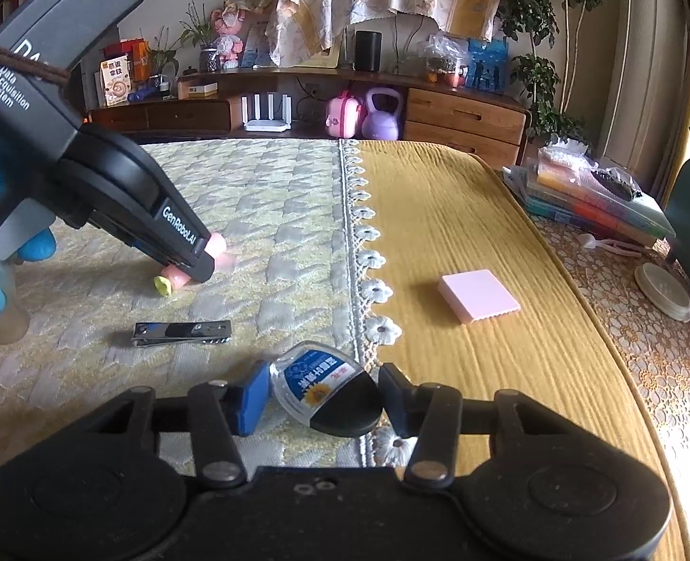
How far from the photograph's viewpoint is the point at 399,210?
0.314 meters

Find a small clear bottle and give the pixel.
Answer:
(327, 393)

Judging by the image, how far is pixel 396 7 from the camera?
3.924ft

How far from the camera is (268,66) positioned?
1.534m

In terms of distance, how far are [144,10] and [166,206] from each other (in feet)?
8.207

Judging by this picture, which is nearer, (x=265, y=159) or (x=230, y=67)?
(x=265, y=159)

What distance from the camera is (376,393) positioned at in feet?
0.430

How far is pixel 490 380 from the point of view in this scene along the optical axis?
0.567ft

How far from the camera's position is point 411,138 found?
1381mm

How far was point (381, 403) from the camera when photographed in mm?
129

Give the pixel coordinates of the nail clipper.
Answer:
(182, 333)

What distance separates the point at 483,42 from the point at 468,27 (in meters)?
0.099

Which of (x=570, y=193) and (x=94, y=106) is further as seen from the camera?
(x=94, y=106)

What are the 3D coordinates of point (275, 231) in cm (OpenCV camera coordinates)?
(-5.4, -3.9, 27.3)

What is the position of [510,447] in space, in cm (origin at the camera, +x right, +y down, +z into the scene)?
(3.4, 3.4, 6.1)

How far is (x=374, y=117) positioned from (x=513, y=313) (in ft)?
4.533

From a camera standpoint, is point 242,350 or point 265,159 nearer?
point 242,350

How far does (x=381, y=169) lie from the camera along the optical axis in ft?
1.285

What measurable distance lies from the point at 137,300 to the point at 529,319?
257 millimetres

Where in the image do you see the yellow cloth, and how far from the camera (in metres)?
(476, 210), 0.332 metres
